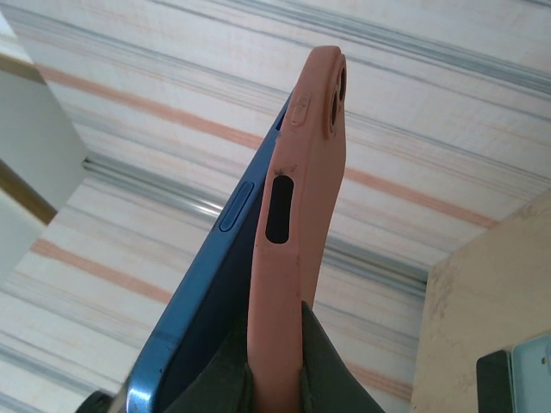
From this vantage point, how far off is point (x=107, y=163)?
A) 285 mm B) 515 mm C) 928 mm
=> C)
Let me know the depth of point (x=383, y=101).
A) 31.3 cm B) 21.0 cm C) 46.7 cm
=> C)
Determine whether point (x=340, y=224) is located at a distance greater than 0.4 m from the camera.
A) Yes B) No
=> A)
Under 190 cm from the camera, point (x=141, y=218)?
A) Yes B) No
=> A)
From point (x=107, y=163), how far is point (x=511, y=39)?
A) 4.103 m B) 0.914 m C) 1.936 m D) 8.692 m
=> B)
